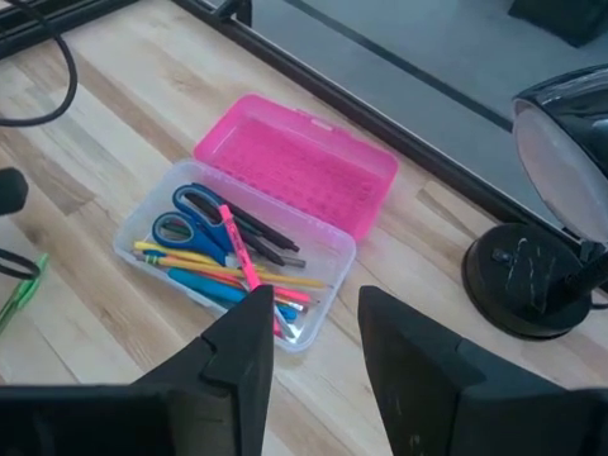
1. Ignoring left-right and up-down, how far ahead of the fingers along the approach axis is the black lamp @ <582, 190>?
12.1 cm
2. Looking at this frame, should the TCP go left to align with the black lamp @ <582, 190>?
no
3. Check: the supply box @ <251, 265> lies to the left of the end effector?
yes
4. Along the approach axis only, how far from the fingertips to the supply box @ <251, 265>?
27.1 cm
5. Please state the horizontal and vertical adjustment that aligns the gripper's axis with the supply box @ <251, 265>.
left 3.8 cm / down 11.9 cm
